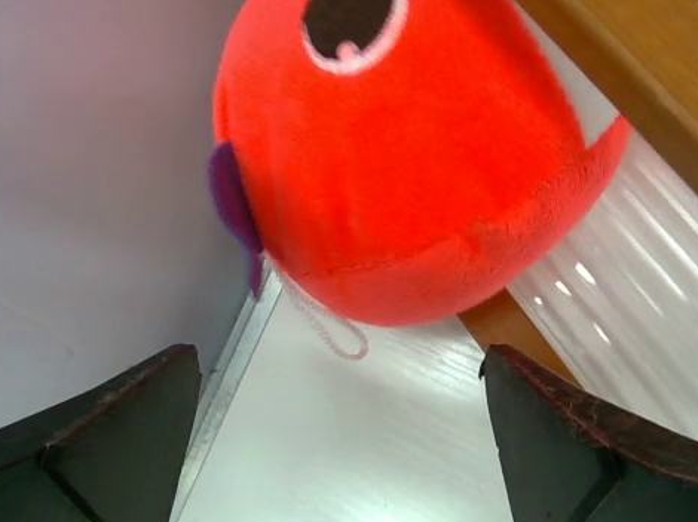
> Should the hand be moved left or right to match up with the purple tag?
Left.
> What is the remaining forward travel for the fingers to reach the purple tag? A rough figure will do. Write numbers in words.
Two centimetres.
